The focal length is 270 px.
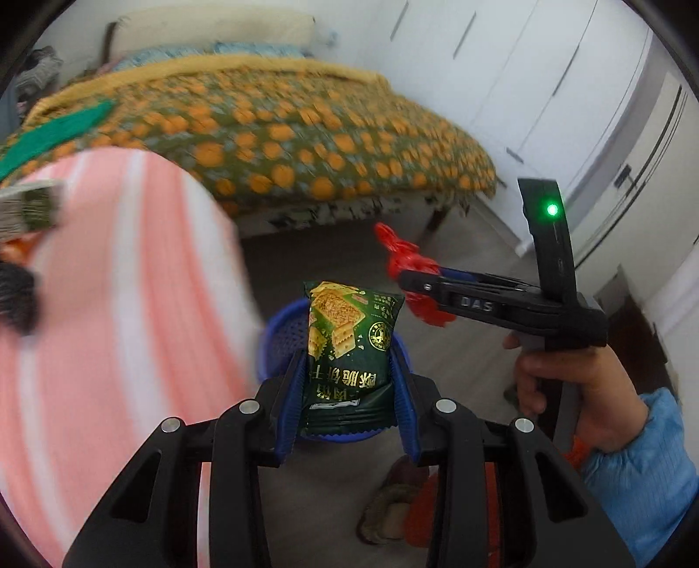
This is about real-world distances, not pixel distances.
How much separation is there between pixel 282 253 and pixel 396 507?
2.560 ft

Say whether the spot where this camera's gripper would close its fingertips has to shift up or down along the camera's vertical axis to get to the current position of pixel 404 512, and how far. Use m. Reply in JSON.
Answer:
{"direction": "down", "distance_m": 0.393}

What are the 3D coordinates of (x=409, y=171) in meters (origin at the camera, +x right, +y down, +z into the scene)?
(0.154, -0.312, 0.631)

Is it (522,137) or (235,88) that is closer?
(235,88)

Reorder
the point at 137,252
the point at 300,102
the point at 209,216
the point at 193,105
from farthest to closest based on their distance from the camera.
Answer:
the point at 300,102 > the point at 193,105 > the point at 209,216 > the point at 137,252

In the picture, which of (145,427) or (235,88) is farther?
(235,88)

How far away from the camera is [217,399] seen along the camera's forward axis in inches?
5.26

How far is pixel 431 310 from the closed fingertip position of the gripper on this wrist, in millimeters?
126

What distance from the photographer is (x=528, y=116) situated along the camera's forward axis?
110.2 centimetres

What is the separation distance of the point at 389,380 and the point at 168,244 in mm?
203

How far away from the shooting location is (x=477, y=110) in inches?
53.40

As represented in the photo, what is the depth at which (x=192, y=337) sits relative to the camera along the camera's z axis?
15.0 centimetres

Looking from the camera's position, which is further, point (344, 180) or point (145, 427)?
point (344, 180)

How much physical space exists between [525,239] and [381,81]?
4.296ft

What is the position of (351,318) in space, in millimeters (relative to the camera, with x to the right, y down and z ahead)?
(1, 12, 122)

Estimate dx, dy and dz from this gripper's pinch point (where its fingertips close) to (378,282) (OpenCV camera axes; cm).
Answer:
(9.8, -6.8, 77.4)

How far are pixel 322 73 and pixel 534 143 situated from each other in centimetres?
127.5

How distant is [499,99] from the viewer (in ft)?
3.92

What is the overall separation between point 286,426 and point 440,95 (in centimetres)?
219.9

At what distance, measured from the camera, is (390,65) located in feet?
5.63

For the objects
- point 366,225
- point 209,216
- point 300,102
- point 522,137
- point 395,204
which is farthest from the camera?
point 522,137

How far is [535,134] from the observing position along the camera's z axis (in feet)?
3.67

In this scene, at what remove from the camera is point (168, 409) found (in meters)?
0.12

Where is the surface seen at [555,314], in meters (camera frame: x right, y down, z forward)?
(0.123, 0.013, 0.125)

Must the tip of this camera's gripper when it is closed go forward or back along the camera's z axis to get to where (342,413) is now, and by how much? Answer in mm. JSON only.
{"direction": "back", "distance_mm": 27}

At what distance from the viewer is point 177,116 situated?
0.34 metres
